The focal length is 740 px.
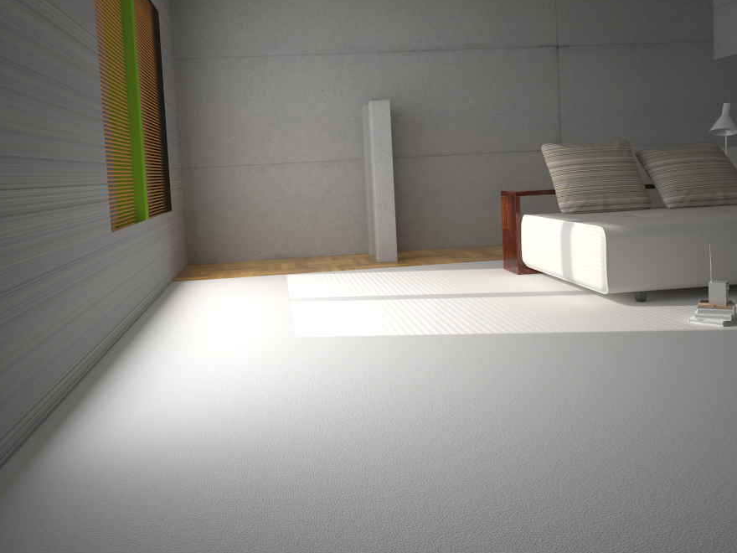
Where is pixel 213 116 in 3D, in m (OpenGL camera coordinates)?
(-1.74, 1.80, -8.20)

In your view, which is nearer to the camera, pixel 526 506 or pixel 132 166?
pixel 526 506

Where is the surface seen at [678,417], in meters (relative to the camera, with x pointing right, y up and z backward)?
(1.14, -0.52, -2.79)

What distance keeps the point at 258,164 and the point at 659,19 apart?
5092mm

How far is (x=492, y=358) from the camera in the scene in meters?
3.74

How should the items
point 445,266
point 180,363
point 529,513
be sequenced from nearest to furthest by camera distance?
point 529,513, point 180,363, point 445,266

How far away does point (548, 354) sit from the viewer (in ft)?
12.4

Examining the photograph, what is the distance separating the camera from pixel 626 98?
8.81 m

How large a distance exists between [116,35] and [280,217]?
11.3 feet

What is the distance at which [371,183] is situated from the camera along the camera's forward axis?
322 inches

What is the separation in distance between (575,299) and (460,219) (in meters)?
3.68

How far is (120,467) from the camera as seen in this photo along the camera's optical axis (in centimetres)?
257

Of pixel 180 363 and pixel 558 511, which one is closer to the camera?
pixel 558 511

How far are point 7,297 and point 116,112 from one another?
10.6 ft

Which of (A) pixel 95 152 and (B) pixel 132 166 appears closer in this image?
(A) pixel 95 152

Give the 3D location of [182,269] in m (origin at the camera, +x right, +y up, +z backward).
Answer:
(-1.97, 0.08, -7.82)

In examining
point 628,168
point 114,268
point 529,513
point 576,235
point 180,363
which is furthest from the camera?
point 628,168

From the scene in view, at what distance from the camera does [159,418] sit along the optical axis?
3059mm

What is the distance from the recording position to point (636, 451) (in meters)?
2.50

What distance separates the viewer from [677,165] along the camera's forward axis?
624 cm

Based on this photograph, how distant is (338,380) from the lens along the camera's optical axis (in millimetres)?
3478

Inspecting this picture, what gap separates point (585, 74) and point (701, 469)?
284 inches

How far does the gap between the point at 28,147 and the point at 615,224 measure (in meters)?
3.66
